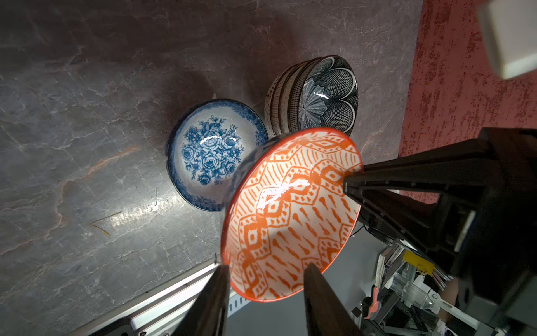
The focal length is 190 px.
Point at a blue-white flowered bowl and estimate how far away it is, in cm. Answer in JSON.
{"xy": [209, 151], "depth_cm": 24.4}
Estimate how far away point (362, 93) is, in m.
0.44
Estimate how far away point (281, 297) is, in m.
0.13
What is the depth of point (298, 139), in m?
0.11
